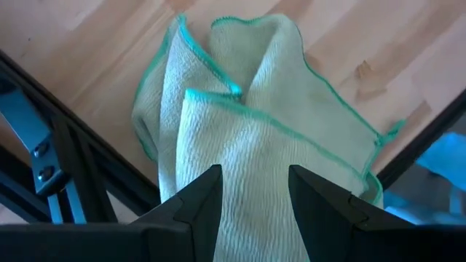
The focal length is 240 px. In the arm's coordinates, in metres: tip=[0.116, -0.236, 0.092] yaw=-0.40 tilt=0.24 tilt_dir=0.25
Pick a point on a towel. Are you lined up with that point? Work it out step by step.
Towel: at (256, 127)
Where the gripper would land: (238, 150)
Error right in the image ≈ 0.013 m
Error up in the image ≈ 0.013 m
Image right, in the arm's axes = (cos(yaw), sin(yaw)) = (cos(-0.40), sin(-0.40)) = (0.921, -0.389)
Image up, in the arm's axes = (-sin(yaw), cos(yaw)) = (0.389, 0.921)
Move = error right × image right + error up × image up = 0.013 × (0.921, -0.389) + 0.013 × (0.389, 0.921) = (0.017, 0.007) m
Goal = tip + move = (0.116, -0.236) + (0.017, 0.007) = (0.133, -0.229) m
Distance to move = √(0.017² + 0.007²) = 0.018 m
Lined up (within 0.02 m)? 0.018 < 0.02, so yes
